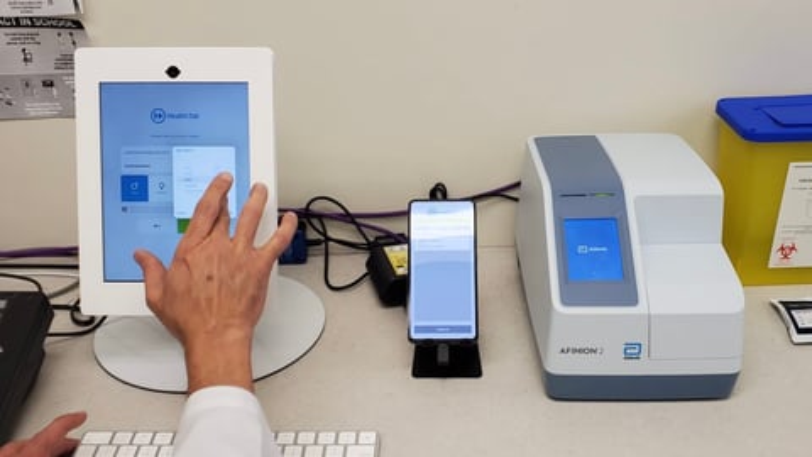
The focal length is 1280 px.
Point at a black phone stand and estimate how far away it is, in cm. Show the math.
Location: (447, 359)
Opposite edges: (411, 363), (479, 359)
Span in the image = √((479 - 411)² + (363 - 359)²) = 68 px
Real span ≈ 7.0 cm
Distance from the camera = focal length × real span / span in the image = 1280 × 7.0 / 68 = 131.8 cm
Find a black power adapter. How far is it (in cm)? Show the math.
Location: (389, 269)
Opposite edges: (386, 237), (393, 305)
Span in the image = √((393 - 386)² + (305 - 237)²) = 68 px
Real span ≈ 7.7 cm
Distance from the camera = focal length × real span / span in the image = 1280 × 7.7 / 68 = 144.9 cm
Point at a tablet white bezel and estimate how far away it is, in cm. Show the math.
Location: (92, 132)
Opposite edges: (82, 305), (217, 48)
Span in the image = √((217 - 82)² + (305 - 48)²) = 290 px
Real span ≈ 29.9 cm
Distance from the camera = focal length × real span / span in the image = 1280 × 29.9 / 290 = 132.0 cm
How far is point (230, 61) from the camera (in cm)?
131.3
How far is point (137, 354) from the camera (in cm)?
136.2
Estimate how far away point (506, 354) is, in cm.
135.7
